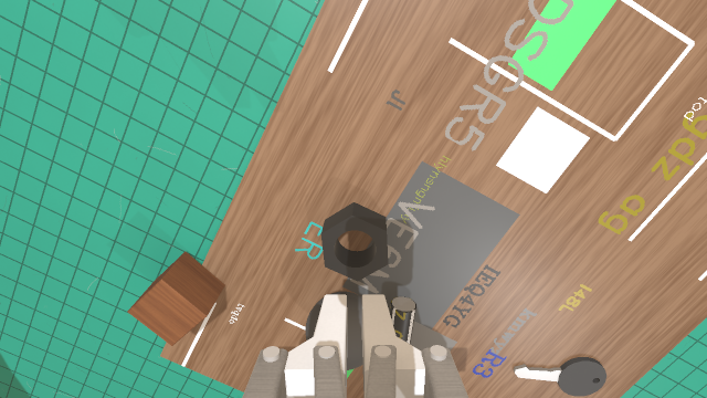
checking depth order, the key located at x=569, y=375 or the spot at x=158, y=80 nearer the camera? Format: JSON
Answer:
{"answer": "spot at x=158, y=80"}
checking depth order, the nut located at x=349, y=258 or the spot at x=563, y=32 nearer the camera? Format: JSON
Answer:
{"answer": "spot at x=563, y=32"}
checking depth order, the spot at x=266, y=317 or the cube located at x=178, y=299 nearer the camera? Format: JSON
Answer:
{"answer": "cube located at x=178, y=299"}
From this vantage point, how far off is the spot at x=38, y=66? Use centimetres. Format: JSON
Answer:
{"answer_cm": 20.0}
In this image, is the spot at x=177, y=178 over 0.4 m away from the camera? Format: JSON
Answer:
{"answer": false}
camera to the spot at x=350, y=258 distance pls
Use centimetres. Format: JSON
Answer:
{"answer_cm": 22.0}
